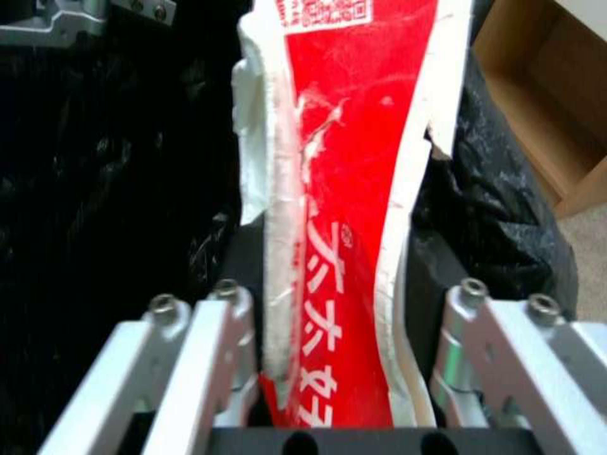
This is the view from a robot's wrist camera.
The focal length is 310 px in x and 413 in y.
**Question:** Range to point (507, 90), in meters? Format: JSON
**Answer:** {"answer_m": 0.920}

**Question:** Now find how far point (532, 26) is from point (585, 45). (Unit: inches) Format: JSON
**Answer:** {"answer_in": 5.8}

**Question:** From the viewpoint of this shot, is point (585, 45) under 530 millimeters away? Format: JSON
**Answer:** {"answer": false}

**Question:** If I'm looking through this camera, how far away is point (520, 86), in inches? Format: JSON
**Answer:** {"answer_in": 37.4}

